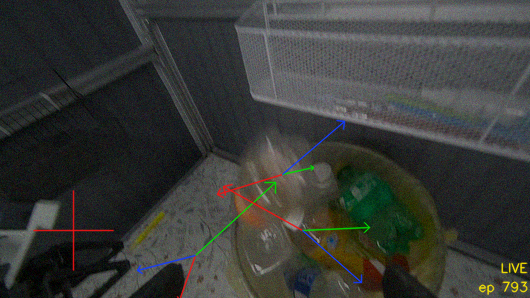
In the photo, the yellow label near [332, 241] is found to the right of the gripper.
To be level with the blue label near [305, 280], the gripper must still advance 104 mm.
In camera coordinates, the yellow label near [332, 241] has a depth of 257 mm.
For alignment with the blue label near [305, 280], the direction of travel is right.
